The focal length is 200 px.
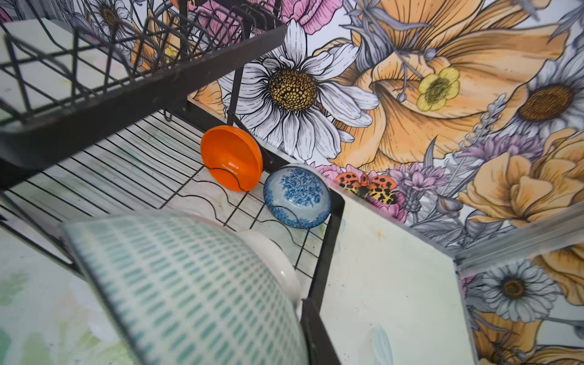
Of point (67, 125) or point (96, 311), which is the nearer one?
point (67, 125)

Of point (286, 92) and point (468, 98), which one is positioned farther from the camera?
point (286, 92)

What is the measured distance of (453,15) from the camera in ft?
0.918

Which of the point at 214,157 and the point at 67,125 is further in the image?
the point at 214,157

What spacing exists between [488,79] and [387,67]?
0.144m

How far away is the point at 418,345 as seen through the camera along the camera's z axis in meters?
0.344

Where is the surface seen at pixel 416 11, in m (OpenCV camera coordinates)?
(0.184, -0.241, 0.289)

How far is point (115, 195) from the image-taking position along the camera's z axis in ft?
1.008

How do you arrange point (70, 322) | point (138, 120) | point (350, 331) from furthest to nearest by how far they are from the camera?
point (350, 331) > point (70, 322) > point (138, 120)

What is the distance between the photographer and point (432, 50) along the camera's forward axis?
0.309 meters

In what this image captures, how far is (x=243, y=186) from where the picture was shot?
0.367m

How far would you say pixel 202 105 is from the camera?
52.3cm

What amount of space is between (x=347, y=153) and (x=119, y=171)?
17.06 inches

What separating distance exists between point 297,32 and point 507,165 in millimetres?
436

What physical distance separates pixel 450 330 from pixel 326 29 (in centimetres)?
55.1

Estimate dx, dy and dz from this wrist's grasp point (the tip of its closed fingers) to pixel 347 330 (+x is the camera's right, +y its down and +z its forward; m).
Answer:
(0.097, 0.149, 0.223)

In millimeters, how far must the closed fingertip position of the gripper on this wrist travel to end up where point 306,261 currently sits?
250

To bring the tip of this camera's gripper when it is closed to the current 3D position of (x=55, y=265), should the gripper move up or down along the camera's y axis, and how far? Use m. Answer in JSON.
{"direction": "down", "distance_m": 0.029}

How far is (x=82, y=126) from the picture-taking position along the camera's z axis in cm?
8.5

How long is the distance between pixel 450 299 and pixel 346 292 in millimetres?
253

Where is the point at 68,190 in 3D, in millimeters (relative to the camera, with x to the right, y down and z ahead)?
(-308, -5, 289)

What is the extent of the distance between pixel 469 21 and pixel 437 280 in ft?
1.422

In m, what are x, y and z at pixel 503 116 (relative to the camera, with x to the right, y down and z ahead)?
(0.349, -0.117, 0.328)

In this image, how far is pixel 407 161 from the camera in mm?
428

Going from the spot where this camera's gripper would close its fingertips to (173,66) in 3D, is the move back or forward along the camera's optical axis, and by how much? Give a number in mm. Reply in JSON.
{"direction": "forward", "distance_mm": 26}

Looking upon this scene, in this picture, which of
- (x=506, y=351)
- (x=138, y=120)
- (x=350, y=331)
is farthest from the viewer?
(x=506, y=351)

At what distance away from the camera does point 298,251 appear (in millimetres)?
342
